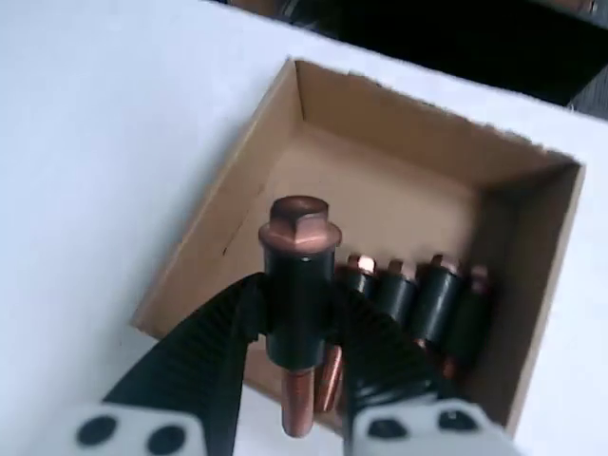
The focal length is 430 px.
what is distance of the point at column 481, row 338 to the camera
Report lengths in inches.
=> 8.4
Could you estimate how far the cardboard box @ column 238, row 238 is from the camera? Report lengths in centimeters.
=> 26.2
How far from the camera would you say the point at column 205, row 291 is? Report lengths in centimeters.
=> 24.6
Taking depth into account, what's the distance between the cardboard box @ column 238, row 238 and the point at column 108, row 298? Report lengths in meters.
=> 0.085
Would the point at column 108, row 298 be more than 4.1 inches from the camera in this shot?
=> yep
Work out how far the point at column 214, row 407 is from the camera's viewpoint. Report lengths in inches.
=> 3.2
